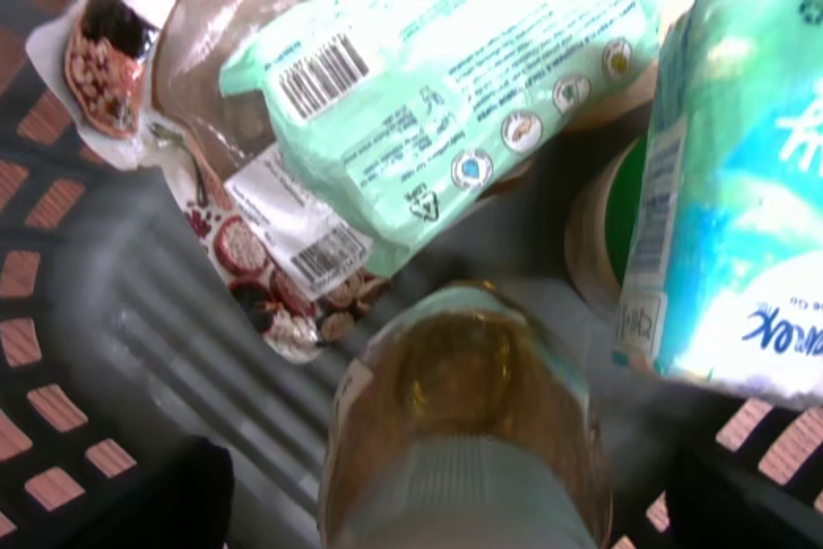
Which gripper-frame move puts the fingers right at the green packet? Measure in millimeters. Left: 5 mm, up: 58 mm, forward: 86 mm.
